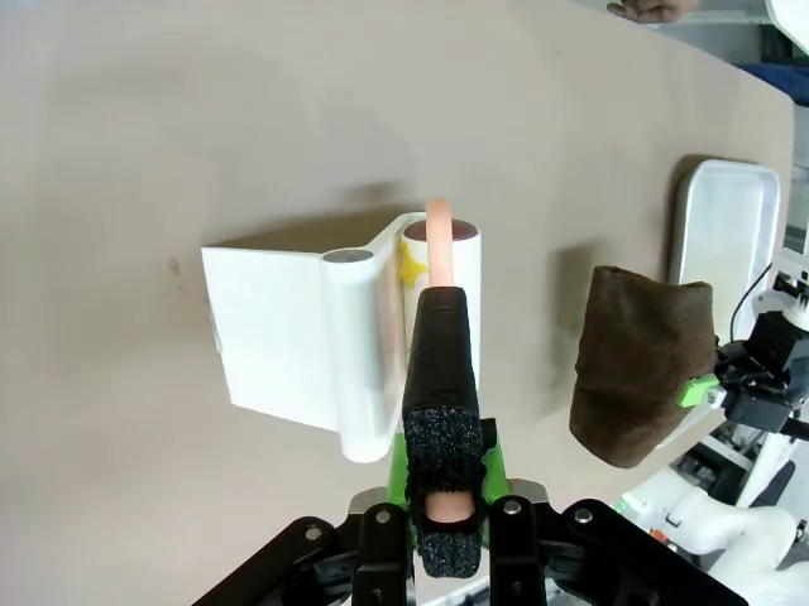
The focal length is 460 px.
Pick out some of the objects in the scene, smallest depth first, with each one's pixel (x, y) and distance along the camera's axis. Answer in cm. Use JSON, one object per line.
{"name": "white paper roll", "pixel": [355, 336], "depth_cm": 20.2}
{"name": "white paper roll", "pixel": [467, 245], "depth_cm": 21.8}
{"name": "white plastic tray", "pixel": [727, 212], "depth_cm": 46.9}

